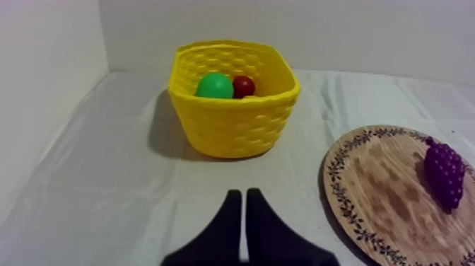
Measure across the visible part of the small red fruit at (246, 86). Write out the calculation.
Actual size ≈ 4.2 cm
Endpoints: (233, 87), (254, 86)
Apparent size = √((254 − 233)² + (87 − 86)²) = 21 px
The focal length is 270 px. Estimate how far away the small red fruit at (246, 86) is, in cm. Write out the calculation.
Distance = focal length × actual size / apparent size = 270 × 4.2 / 21 = 54.0 cm
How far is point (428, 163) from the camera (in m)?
0.37
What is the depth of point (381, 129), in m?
0.48
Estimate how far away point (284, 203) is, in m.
0.36
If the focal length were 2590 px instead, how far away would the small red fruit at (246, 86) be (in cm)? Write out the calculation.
Distance = focal length × actual size / apparent size = 2590 × 4.2 / 21 = 518.0 cm
